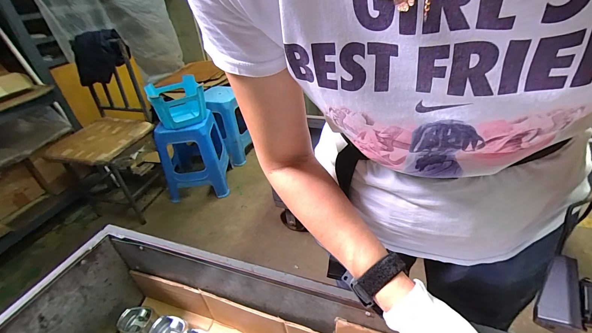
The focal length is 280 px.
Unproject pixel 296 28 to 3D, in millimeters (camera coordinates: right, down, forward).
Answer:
(0, -100, 205)

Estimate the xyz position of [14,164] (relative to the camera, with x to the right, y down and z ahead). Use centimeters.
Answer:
(-131.4, -1.1, 132.4)

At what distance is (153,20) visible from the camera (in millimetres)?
2109

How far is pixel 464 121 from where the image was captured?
0.678ft

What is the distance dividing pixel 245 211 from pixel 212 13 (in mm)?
1413

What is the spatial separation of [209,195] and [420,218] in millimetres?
1517

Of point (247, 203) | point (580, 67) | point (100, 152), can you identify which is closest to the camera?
point (580, 67)

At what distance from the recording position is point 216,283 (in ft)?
1.917

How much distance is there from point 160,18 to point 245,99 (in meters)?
2.362

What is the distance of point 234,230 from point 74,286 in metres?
0.921

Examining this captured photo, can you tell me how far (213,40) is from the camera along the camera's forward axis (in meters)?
0.261

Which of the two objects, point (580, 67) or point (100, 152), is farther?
point (100, 152)

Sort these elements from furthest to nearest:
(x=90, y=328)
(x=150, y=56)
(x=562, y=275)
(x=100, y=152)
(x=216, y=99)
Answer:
(x=150, y=56) → (x=216, y=99) → (x=100, y=152) → (x=90, y=328) → (x=562, y=275)

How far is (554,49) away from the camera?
157 millimetres

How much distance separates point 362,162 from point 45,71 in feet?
6.693

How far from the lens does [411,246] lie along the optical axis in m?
0.379

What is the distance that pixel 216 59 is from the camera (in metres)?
0.284

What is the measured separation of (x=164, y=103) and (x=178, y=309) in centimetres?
104.5

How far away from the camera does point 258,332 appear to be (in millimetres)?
601

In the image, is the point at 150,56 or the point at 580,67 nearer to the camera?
the point at 580,67

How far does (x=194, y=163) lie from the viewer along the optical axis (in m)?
1.911

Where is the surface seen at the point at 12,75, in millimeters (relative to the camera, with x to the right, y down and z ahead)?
(-1602, -515, 1602)

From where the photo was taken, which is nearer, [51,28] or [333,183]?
[333,183]
